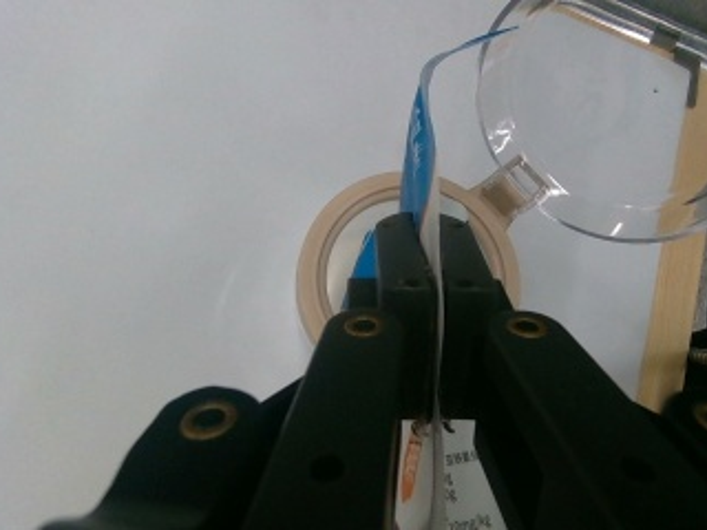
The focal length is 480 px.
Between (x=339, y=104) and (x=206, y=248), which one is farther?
(x=339, y=104)

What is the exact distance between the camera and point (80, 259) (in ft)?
0.81

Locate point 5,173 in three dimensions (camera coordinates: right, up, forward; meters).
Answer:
(-0.172, 0.046, 0.249)

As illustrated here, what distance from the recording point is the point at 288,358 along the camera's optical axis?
248 mm

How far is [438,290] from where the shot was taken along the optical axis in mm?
91

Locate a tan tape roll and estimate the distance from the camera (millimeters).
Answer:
(321,259), 164 millimeters

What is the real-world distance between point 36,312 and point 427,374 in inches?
8.77

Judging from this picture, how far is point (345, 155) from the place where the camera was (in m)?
0.27

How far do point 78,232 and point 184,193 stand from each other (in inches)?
2.13

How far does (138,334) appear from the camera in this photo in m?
0.24

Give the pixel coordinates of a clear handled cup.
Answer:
(626, 122)

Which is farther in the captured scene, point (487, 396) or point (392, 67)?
point (392, 67)

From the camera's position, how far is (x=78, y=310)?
0.24 metres

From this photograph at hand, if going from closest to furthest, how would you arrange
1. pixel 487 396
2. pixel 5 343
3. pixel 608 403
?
pixel 608 403, pixel 487 396, pixel 5 343

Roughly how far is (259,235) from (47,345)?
0.367 feet

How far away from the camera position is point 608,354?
0.881ft

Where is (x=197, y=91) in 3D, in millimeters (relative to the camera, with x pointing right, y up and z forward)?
(-85, 95, 269)

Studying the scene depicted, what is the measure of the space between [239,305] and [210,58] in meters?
0.14

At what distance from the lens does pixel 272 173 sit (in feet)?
0.87
